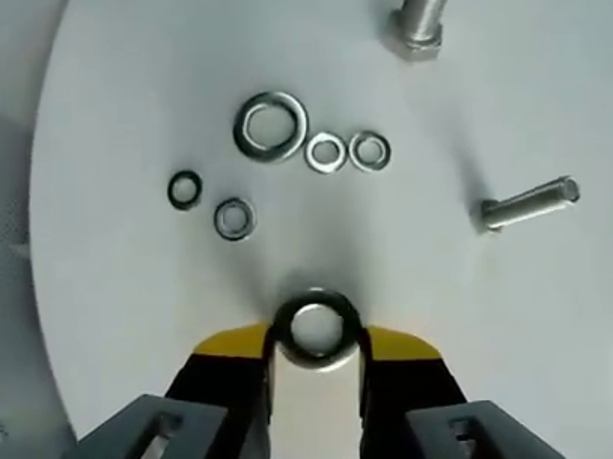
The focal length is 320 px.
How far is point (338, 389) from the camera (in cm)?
11.7
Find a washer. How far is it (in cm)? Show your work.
Position in the image: (274, 100)
Endpoints: (234, 127), (308, 127)
Size in pixels = 308 - 234 = 74 px
Physical size ≈ 3.4 cm
Depth = focal length × physical size / size in pixels = 320 × 3.4 / 74 = 14.7 cm
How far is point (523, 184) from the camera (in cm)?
13.2
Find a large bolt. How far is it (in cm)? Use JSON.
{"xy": [411, 36], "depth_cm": 13.6}
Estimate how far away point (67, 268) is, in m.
0.14
